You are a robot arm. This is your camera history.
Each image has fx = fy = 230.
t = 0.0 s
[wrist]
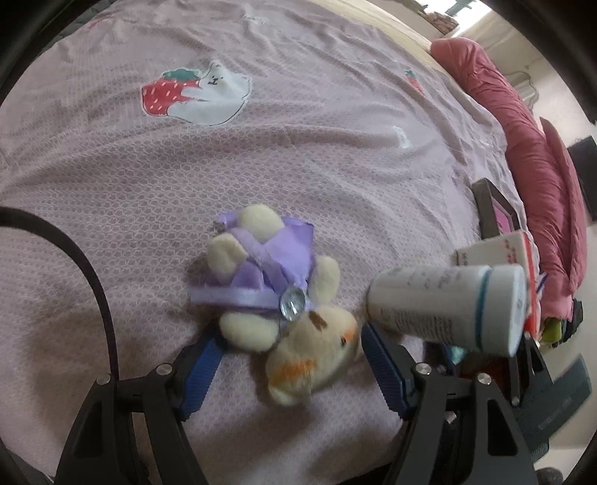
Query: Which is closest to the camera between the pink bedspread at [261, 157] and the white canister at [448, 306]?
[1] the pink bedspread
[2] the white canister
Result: 2
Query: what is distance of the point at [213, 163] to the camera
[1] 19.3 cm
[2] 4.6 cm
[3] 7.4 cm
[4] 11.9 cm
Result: 4
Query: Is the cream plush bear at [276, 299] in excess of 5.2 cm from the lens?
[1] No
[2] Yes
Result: 2
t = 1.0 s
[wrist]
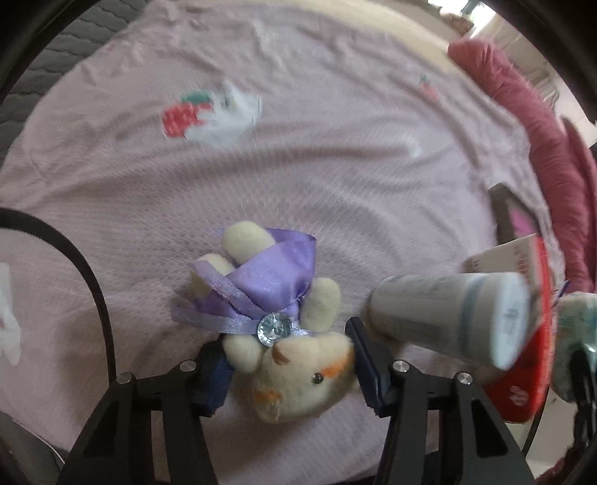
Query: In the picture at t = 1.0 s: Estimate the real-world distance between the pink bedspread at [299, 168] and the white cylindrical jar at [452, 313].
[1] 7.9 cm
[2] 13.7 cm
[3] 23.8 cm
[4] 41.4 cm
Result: 2
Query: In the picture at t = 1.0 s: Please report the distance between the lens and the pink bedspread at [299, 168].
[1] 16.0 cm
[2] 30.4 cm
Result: 1
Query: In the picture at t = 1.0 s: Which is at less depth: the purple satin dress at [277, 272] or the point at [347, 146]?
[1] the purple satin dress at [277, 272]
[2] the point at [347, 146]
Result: 1
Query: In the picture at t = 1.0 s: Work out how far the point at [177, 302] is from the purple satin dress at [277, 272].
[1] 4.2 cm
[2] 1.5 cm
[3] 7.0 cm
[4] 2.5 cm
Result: 3
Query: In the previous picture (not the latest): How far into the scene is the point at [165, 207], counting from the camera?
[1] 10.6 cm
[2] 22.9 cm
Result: 1
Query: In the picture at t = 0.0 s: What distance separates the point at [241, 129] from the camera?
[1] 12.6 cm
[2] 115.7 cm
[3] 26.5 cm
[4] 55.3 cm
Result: 1
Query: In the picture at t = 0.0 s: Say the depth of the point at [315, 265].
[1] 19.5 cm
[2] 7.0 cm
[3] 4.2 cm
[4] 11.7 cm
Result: 4
